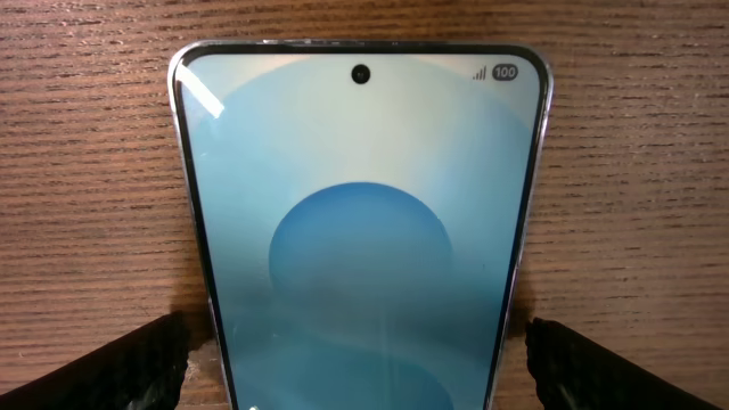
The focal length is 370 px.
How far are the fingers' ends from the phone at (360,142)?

The fingertips are 5.1 centimetres from the phone at (360,142).

